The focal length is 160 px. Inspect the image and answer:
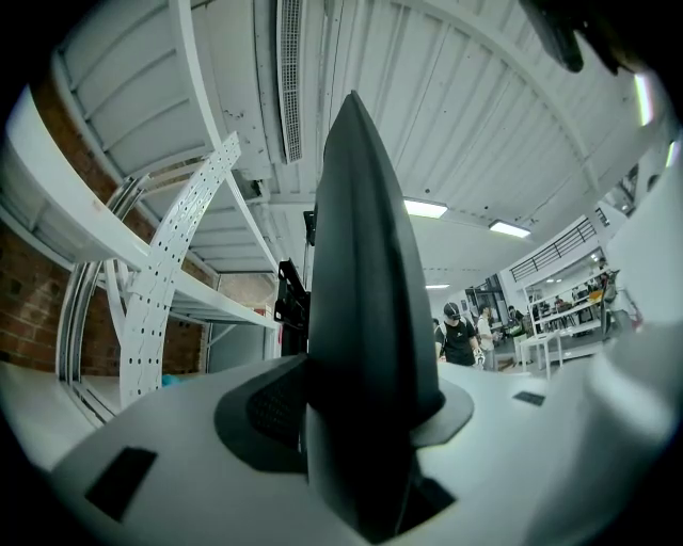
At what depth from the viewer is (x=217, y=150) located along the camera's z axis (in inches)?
14.05

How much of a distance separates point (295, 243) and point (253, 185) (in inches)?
54.42

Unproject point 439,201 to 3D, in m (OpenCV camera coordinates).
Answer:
(1.258, -0.937, 1.810)

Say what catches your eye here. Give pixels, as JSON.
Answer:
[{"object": "screen", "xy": [368, 321]}]

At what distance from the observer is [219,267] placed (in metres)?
1.134

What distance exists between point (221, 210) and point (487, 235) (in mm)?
3823

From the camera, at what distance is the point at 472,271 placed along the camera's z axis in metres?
3.971

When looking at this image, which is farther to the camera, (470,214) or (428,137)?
(470,214)

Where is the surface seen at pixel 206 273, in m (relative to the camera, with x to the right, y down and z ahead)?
(-1.139, 0.005, 1.121)

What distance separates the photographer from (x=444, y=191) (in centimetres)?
167.1

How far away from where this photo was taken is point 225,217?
0.657 m

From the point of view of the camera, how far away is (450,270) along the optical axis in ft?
12.516

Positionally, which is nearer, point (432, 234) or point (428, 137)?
point (428, 137)

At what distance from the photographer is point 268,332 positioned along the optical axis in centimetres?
114.2

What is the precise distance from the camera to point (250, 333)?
112.0 centimetres

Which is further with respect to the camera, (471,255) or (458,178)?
(471,255)

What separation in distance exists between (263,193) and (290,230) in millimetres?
984

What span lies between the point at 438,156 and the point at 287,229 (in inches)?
82.20
